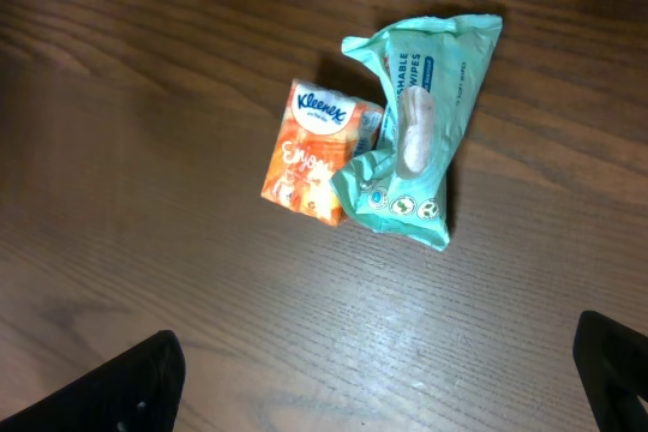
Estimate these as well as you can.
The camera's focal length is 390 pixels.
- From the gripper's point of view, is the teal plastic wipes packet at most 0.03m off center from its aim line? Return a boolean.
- false
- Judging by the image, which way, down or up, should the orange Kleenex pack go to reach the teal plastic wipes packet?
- up
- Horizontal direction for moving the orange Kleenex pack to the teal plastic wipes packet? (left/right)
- right
